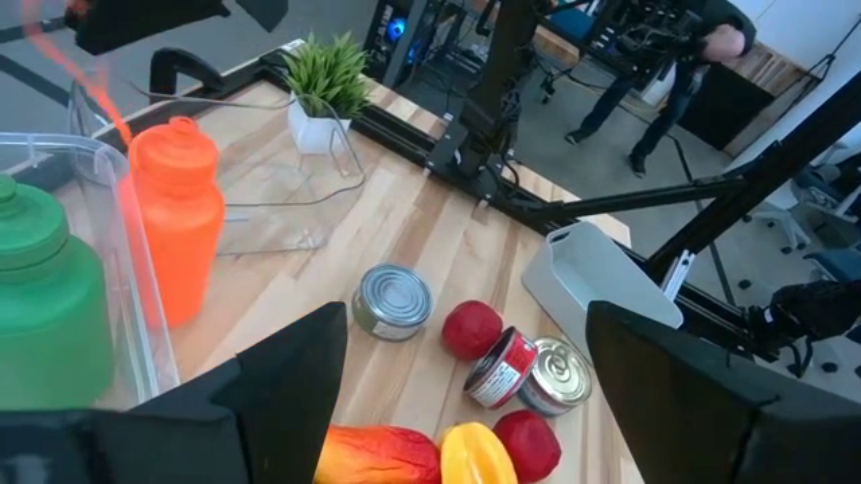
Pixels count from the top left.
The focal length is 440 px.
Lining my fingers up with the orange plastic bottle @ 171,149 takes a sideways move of 181 millimetres to the left.
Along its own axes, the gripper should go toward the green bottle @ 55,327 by 224 millimetres to the left and 71 millimetres down.
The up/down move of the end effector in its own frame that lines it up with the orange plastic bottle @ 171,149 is 18 millimetres up.
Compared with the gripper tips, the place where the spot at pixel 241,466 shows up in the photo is lower.
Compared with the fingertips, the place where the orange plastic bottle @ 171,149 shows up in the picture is higher.
